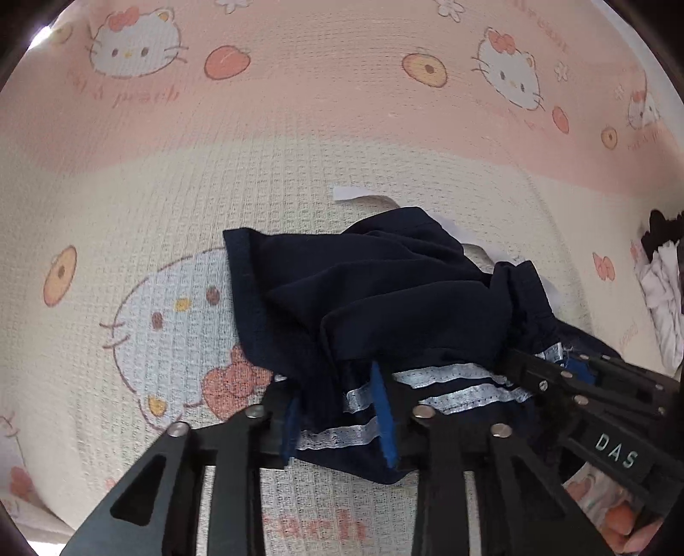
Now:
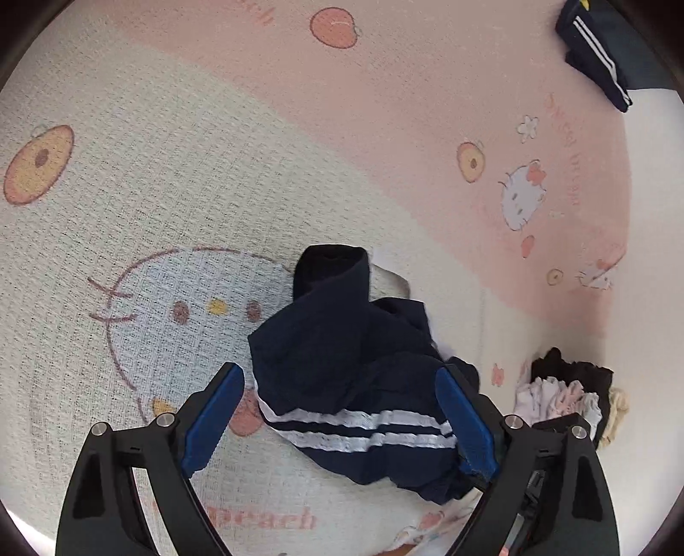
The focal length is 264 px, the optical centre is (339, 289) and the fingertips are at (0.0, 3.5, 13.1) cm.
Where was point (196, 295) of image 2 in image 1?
[165, 302]
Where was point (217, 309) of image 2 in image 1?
[182, 306]
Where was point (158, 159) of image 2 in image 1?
[125, 230]
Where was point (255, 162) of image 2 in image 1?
[191, 189]
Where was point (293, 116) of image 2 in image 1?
[216, 139]
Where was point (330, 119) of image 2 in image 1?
[251, 121]
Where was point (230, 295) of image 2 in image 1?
[190, 291]
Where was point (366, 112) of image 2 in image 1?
[287, 96]
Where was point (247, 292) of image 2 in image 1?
[204, 282]
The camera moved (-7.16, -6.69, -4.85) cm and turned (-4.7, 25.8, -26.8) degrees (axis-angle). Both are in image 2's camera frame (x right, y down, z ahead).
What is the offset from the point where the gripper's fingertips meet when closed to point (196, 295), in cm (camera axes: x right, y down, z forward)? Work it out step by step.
Match in image 1: (165, 302)
Lens distortion: too large to triangulate
Depth ≈ 12.7 cm
Right of the camera ≈ -7.7 cm
Down from the camera ≈ 0.3 cm
Offset = (right, down, depth) - fingertips = (-7.7, 0.3, 12.7) - (0.0, 3.5, 13.1) = (-7.7, -3.2, -0.4) cm
Between the fingers? no
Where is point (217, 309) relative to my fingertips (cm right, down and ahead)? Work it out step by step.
Match in image 1: (182, 306)
Lens distortion: too large to triangulate
Depth ≈ 13.4 cm
Right of the camera ≈ -6.7 cm
Down from the camera ≈ 1.1 cm
Offset = (right, down, depth) - fingertips = (-6.7, 1.1, 13.4) - (0.0, 3.5, 13.1) = (-6.7, -2.4, 0.3) cm
Between the fingers? no
